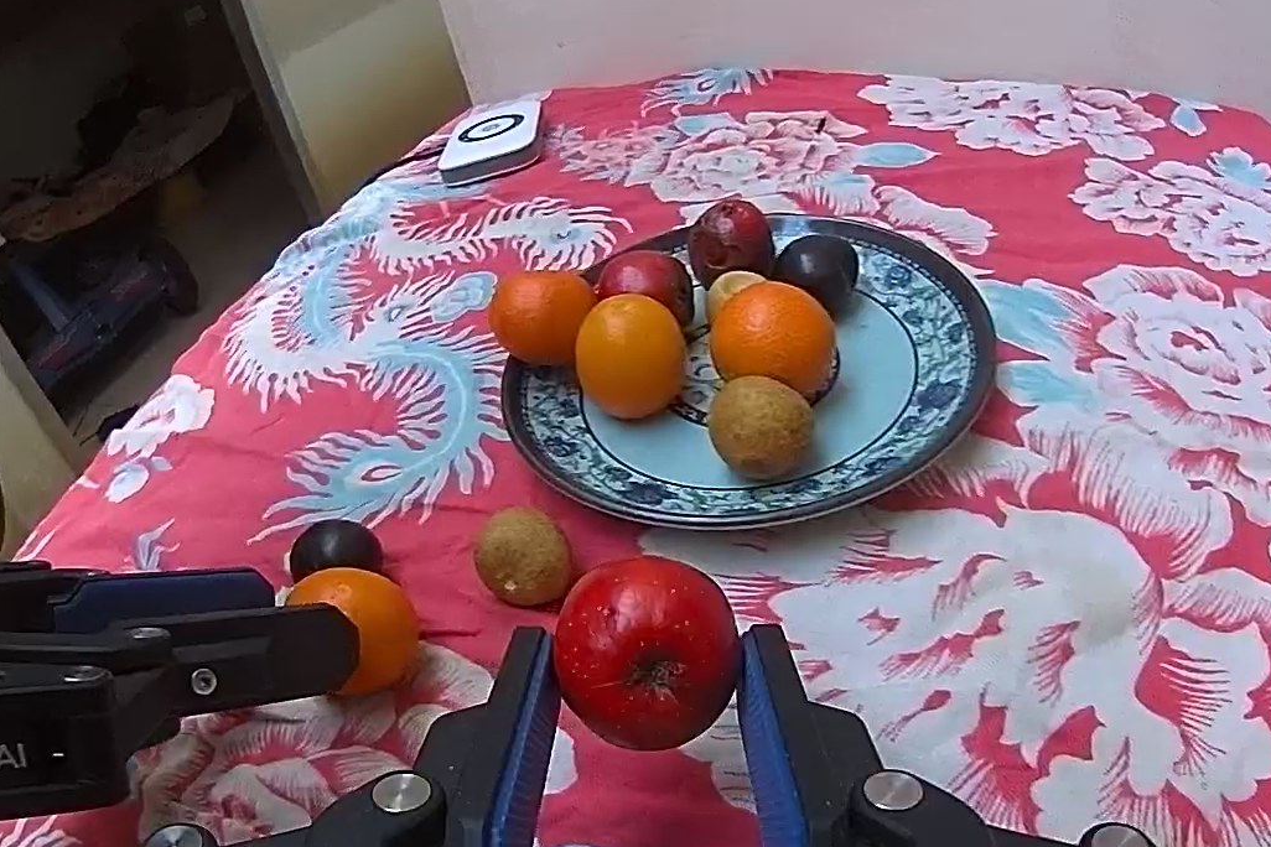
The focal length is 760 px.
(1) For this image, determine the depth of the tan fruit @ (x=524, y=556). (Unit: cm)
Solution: 17.4 cm
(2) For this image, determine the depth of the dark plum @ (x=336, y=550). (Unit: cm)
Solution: 18.6 cm
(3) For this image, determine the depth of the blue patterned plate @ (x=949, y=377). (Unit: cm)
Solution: 20.3 cm
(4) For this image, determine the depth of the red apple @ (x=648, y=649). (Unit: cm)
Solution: 10.6 cm
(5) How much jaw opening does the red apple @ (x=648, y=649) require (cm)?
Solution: 2.7 cm
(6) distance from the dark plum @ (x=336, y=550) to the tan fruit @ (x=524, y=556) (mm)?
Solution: 54 mm
